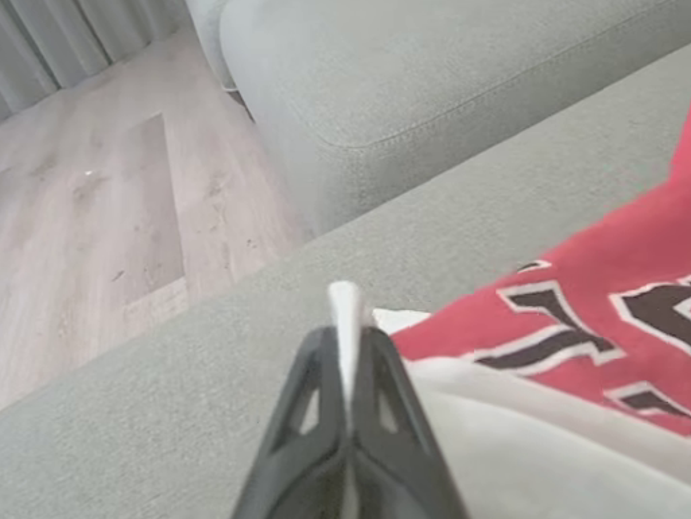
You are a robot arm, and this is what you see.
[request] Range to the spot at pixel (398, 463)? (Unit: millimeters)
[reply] Approximately 77 millimeters
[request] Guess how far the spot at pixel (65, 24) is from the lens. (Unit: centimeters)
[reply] Approximately 340.2 centimeters
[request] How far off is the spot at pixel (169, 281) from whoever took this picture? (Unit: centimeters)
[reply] Approximately 129.3 centimeters
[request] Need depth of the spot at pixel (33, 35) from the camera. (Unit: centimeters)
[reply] Approximately 338.3 centimeters
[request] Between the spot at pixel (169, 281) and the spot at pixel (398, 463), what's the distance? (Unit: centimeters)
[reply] Approximately 126.7 centimeters
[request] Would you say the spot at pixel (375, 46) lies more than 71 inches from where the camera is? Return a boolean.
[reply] False
